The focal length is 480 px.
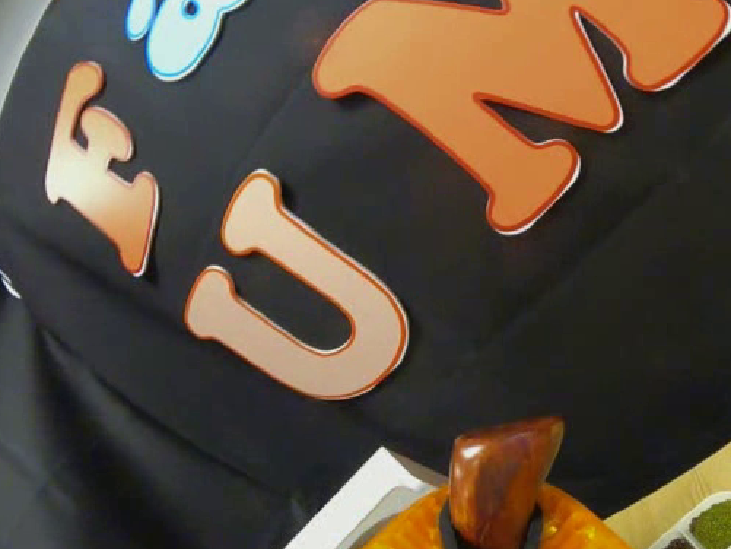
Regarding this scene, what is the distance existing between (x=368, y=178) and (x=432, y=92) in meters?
0.124

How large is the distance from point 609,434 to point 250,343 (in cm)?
51.9

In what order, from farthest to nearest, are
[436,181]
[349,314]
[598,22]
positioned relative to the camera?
1. [349,314]
2. [436,181]
3. [598,22]

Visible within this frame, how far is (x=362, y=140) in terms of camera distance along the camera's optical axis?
0.480 metres

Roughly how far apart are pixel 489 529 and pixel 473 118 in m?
0.419

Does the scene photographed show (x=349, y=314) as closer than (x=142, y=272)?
Yes

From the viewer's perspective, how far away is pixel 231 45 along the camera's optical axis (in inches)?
19.29

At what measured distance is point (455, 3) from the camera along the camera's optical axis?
0.387m

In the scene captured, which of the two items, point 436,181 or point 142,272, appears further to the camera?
point 142,272

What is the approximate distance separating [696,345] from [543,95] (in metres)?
0.368

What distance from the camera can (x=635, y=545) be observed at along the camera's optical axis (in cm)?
43.1

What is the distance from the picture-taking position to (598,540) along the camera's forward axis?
0.085 metres

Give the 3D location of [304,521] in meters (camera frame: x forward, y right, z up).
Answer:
(0.741, -0.140, -0.500)

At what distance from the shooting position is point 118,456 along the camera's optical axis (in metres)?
0.683

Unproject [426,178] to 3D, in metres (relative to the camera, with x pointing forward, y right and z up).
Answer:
(0.474, 0.061, 0.112)

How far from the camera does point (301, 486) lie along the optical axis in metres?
0.750

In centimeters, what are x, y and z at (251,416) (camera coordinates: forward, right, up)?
(72.9, -19.8, -26.0)

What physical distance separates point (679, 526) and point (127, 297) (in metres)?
0.889

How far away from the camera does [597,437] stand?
1.772 ft

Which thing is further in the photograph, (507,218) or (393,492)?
(507,218)

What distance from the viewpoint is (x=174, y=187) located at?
0.594 meters

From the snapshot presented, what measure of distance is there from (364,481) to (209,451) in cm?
67.0

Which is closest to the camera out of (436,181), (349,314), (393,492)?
(393,492)
